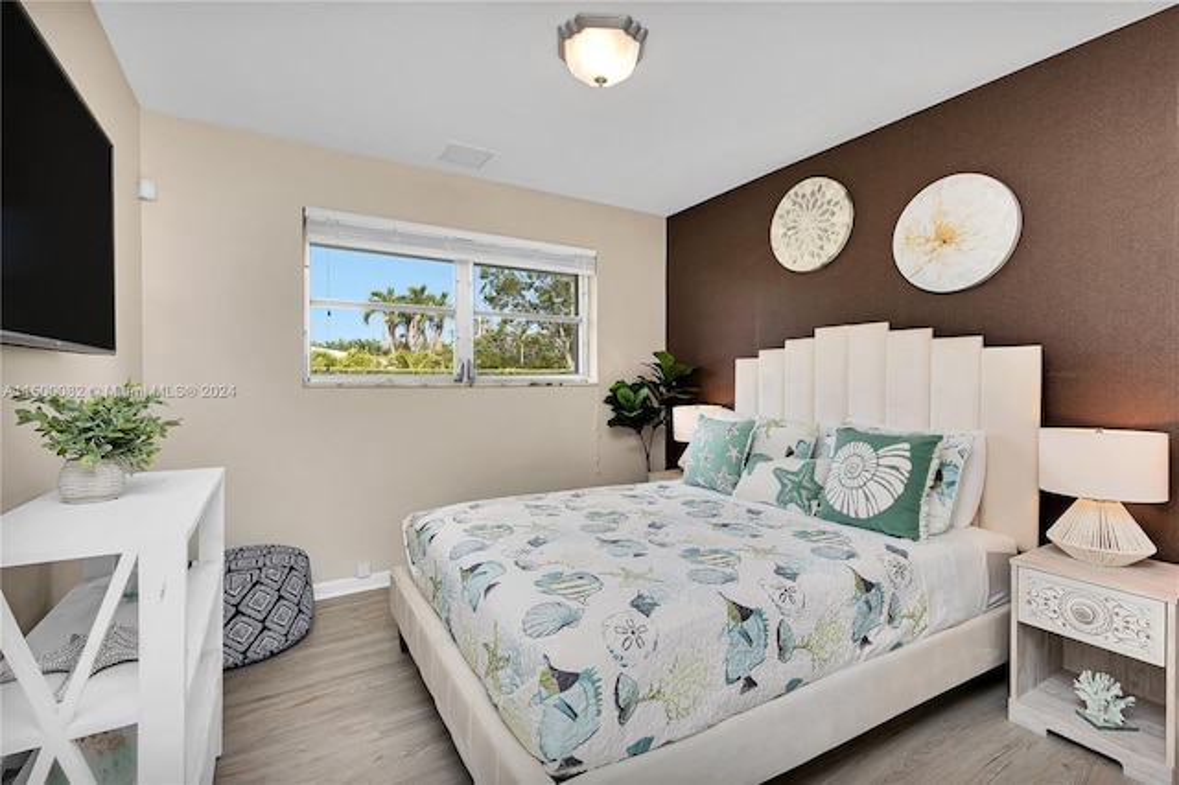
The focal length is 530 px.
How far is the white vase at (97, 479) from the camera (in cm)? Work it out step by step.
Endpoints: (57, 482), (127, 482)
Real span: about 16.6 cm
Span in pixels = 127 - 57 = 70 px
Depth = focal length * real span / span in pixels = 530 * 16.6 / 70 = 125.7 cm
